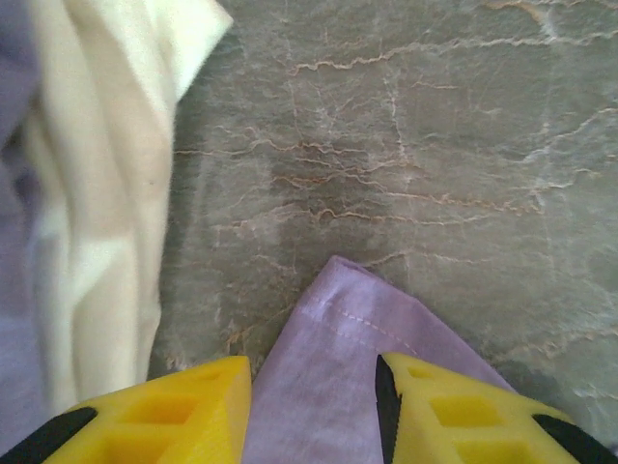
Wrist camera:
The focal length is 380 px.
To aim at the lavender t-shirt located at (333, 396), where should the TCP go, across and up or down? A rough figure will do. right by 0 inches, down by 1 inch
